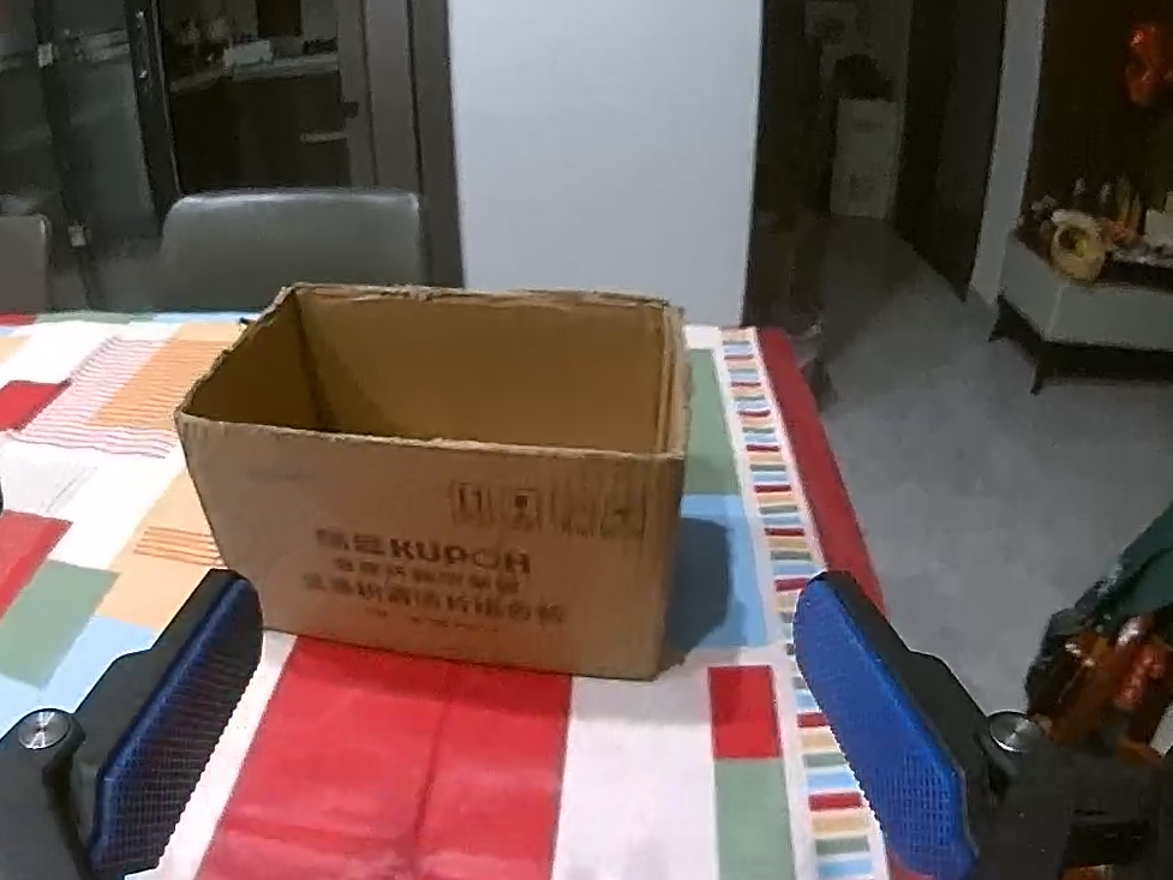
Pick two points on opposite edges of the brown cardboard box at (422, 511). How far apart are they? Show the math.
Physical size: about 20.1 cm
Edge pixels: (408, 650), (446, 291)
Apparent size = sqrt((446 - 408)^2 + (650 - 291)^2) = 361 px
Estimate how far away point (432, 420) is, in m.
0.466
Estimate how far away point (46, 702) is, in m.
0.326
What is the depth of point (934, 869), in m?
0.064
